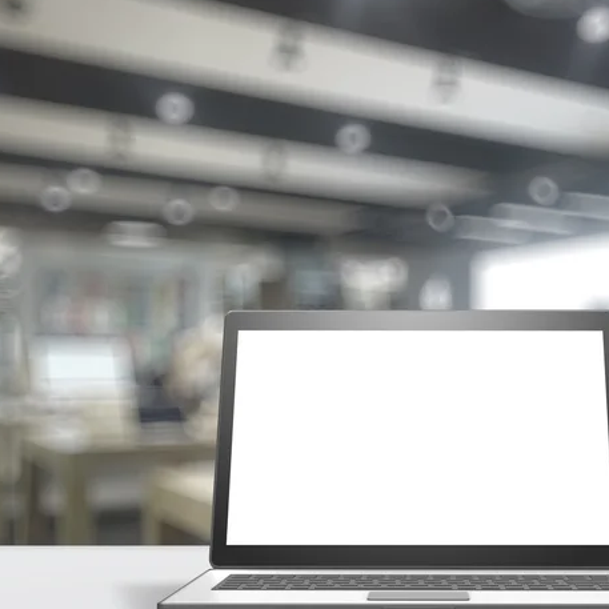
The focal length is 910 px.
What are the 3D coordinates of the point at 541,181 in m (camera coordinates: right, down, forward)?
(1.31, -0.68, 5.04)

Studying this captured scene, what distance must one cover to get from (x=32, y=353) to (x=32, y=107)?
1142mm

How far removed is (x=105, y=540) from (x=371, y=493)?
290cm

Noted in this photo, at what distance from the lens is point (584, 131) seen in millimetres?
4728

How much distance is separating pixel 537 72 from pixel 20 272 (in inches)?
97.4

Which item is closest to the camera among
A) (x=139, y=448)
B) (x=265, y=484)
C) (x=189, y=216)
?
(x=265, y=484)

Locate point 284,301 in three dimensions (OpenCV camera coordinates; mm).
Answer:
(-85, -11, 3884)

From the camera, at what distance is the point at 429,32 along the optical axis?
3.39 meters

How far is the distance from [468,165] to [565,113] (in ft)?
2.11

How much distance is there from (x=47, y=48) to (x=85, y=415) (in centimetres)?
164

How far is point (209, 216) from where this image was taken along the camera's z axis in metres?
4.63

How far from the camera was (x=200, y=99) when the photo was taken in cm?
406

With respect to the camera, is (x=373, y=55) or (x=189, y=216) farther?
(x=189, y=216)

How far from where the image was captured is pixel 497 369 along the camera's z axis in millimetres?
723

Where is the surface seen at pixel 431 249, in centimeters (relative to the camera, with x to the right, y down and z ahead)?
(73, -31, 523)

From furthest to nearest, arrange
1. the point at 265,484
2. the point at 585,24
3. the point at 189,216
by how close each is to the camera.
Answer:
the point at 189,216
the point at 585,24
the point at 265,484

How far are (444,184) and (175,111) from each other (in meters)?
1.74

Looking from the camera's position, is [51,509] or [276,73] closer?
[51,509]

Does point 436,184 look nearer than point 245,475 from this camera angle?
No

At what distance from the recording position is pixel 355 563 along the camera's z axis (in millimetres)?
676

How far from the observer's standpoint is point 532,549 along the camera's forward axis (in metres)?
0.67

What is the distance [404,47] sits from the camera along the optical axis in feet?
11.5

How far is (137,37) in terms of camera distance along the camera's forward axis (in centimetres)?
355
